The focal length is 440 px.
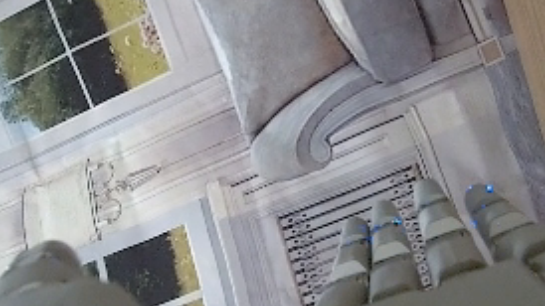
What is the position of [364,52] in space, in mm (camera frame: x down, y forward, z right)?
(-114, 550, 119)

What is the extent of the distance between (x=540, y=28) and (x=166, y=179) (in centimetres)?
47.6

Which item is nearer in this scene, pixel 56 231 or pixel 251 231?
pixel 251 231

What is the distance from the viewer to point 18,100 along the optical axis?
68.6cm

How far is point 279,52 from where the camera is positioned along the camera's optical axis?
1.942 ft

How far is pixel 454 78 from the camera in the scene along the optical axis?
51.4 cm

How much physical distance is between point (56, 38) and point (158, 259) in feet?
1.037

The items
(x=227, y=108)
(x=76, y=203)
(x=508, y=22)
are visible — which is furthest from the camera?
(x=76, y=203)

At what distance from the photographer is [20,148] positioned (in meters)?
0.688

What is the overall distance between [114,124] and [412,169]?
412 millimetres

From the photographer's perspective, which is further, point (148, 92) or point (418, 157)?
point (148, 92)

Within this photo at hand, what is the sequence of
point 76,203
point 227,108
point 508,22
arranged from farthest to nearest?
point 76,203, point 227,108, point 508,22

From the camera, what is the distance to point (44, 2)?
2.193 ft

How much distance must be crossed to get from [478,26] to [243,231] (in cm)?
37.0

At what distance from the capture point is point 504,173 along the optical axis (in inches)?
19.05

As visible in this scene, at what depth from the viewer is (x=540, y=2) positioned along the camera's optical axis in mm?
409

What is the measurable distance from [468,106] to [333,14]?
0.200 m

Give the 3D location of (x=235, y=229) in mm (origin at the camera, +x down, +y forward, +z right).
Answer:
(91, 566, -43)

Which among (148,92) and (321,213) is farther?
(148,92)

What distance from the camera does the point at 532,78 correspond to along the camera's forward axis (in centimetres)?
46.8

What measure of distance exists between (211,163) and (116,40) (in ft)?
0.678

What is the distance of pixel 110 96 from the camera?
652 millimetres

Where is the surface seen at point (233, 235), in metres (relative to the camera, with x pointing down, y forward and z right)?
(0.098, 0.566, -0.045)
